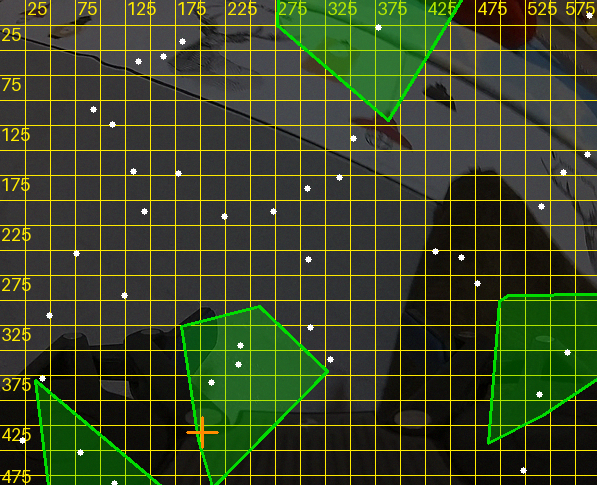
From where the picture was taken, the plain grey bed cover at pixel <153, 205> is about 28.3 cm away.
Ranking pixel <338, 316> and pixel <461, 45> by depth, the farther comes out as pixel <461, 45>.
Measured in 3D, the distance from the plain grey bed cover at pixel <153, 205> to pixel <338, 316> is 17.7 cm.
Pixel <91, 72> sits 34.8 cm from the camera.
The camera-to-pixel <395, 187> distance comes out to 35.6 cm.
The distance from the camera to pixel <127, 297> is 24.0 cm.
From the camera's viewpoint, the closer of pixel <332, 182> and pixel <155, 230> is pixel <155, 230>.
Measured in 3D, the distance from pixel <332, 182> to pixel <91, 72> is 32.3 cm.
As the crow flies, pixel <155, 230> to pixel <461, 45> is 69.3 cm.
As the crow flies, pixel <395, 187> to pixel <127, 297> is 27.1 cm.
